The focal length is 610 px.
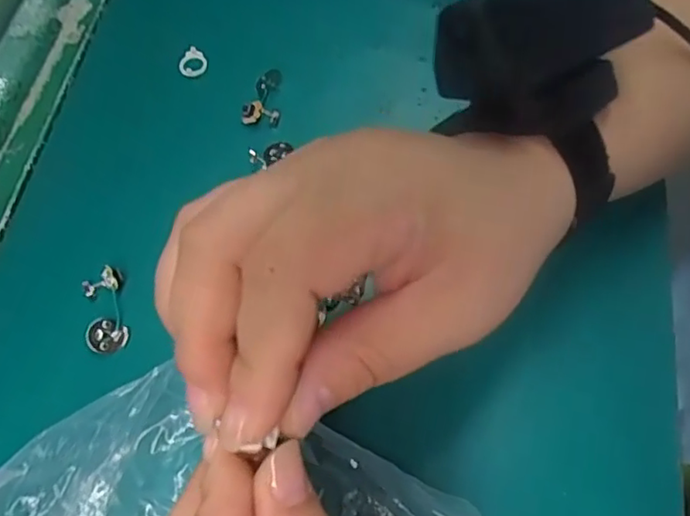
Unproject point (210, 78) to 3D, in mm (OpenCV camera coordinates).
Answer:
(-72, -96, 327)

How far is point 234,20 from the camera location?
1.112 feet

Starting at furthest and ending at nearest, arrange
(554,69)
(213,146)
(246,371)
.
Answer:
(213,146)
(554,69)
(246,371)

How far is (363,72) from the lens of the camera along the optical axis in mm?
328

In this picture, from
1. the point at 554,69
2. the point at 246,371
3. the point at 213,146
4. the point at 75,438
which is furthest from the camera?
the point at 213,146

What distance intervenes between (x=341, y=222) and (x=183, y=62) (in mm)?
229

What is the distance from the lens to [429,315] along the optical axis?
0.164 meters

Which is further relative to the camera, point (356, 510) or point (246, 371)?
point (356, 510)

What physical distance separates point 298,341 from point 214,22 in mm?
253

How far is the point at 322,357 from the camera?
0.508ft

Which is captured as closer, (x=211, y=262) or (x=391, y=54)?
(x=211, y=262)

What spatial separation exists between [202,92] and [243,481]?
233 millimetres

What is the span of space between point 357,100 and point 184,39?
10.0 centimetres

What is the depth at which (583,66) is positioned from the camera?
0.184m

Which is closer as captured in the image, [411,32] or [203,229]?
[203,229]

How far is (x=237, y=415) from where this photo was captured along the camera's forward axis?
0.465 feet

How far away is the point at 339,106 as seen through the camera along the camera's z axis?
31.7 centimetres

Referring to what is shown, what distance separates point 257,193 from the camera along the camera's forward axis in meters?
0.156

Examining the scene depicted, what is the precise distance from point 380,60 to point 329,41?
3.1cm

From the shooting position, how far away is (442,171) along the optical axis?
0.160m

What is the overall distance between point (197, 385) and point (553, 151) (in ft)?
0.419

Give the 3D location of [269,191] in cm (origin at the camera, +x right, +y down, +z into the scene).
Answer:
(-1.9, -1.7, 15.6)

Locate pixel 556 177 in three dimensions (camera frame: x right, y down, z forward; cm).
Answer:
(6.7, -2.6, 19.4)
